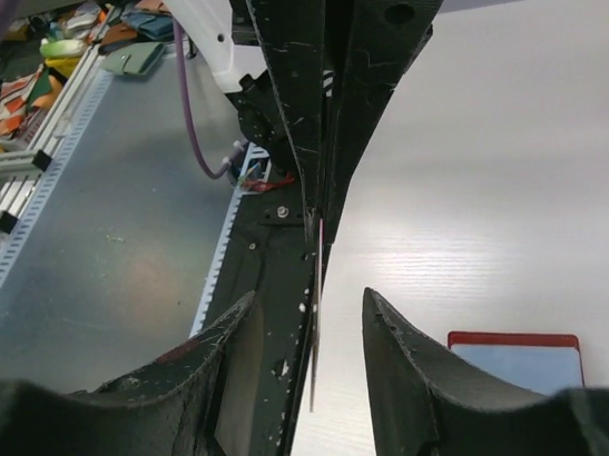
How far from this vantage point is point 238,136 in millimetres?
621

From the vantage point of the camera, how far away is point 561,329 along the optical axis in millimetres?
356

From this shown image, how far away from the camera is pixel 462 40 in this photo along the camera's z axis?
57.3 cm

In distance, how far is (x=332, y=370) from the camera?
16.03 inches

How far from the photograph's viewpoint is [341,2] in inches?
4.88

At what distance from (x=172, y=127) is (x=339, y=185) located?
1.864 feet

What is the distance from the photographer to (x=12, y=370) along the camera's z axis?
534 mm

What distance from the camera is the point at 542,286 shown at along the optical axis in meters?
0.379

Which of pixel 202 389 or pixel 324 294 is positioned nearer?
pixel 202 389

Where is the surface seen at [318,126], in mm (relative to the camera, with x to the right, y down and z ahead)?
(5, -36, 156)

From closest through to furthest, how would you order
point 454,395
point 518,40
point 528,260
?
point 454,395 < point 528,260 < point 518,40

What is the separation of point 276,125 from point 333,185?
285mm

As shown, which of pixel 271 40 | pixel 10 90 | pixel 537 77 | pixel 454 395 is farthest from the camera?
pixel 10 90

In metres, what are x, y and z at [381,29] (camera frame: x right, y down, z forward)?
(0.021, -0.055, 0.121)

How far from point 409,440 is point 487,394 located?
0.016 m

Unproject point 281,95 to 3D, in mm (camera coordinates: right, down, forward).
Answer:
(-8, -44, 147)

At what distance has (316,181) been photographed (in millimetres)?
173

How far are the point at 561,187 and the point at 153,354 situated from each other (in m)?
0.462

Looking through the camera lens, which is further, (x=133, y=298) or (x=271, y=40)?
(x=133, y=298)

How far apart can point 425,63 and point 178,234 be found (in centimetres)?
39.0

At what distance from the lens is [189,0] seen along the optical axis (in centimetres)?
38.0

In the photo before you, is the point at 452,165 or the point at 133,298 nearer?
the point at 452,165

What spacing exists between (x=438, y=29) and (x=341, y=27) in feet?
1.789
